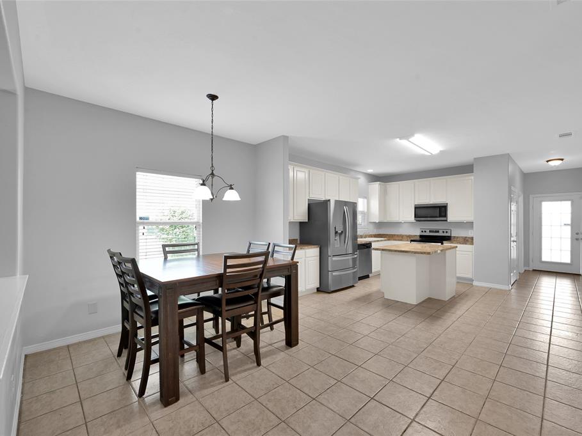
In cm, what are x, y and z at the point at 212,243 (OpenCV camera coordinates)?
(-114, 38, 443)

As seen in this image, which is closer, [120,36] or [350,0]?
[350,0]

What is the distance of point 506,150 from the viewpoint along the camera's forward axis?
5.14 metres

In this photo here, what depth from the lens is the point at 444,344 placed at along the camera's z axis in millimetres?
3057

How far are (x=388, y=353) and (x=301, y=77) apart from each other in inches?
109

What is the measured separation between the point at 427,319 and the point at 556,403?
68.0 inches

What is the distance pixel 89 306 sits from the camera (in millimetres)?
3371

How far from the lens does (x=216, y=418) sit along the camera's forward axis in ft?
6.70

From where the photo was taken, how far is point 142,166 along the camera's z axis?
380 centimetres

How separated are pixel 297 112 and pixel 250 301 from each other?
7.39 ft

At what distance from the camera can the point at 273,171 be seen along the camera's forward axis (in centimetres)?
466

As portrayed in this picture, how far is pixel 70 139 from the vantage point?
3.30 metres

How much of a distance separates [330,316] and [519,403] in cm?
220

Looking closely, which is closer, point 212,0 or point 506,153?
point 212,0

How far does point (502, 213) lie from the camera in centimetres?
535

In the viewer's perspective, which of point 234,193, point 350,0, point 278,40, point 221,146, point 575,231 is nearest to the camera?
point 350,0

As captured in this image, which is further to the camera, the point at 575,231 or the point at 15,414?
the point at 575,231

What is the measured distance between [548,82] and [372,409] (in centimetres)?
326

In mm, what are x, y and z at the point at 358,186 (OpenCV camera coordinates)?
(1532, -703, 6703)

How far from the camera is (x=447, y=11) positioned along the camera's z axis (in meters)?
1.88

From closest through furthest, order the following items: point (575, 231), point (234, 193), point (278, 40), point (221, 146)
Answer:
point (278, 40) → point (234, 193) → point (221, 146) → point (575, 231)

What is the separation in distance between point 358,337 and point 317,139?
2959 mm

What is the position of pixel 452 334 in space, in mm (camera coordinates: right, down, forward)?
(1837, 1322, 3309)
